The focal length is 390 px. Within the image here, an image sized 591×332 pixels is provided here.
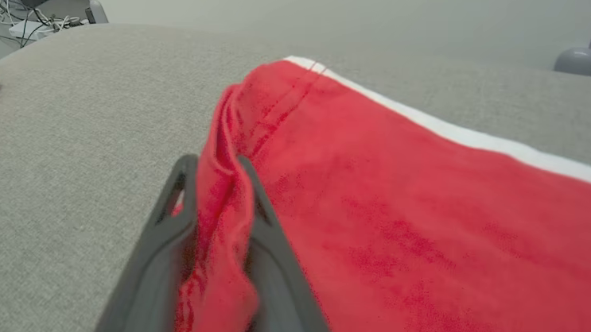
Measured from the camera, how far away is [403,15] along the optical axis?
0.575 meters

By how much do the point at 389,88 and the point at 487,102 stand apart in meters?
0.056

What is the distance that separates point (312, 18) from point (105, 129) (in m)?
0.478

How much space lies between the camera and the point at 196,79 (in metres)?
0.301

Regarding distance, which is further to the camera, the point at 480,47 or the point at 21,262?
the point at 480,47

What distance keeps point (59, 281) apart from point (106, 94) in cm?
18.0

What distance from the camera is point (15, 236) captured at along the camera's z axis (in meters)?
0.187

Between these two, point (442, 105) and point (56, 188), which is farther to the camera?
point (442, 105)

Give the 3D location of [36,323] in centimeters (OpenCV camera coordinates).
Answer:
(-11.1, 6.9, 15.1)

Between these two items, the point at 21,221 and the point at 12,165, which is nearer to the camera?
the point at 21,221

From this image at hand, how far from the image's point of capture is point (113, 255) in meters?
0.174

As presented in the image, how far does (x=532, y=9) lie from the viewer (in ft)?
1.653

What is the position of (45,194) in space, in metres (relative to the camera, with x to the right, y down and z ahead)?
(-0.148, 0.018, 0.208)

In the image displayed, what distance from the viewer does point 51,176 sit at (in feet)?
0.722

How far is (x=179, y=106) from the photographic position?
27.0 centimetres

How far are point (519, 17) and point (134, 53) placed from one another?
1.507 ft

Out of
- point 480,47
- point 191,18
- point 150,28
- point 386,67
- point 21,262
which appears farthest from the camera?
point 191,18

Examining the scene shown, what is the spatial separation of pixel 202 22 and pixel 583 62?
2.002 feet

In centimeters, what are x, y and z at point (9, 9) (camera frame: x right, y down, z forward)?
(-132.8, -73.7, 155.4)

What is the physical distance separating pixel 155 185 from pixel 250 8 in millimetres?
569

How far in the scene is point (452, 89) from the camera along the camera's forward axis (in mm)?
266

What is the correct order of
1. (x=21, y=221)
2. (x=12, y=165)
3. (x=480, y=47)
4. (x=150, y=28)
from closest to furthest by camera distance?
(x=21, y=221), (x=12, y=165), (x=150, y=28), (x=480, y=47)

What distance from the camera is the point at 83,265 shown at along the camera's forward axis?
0.171 metres
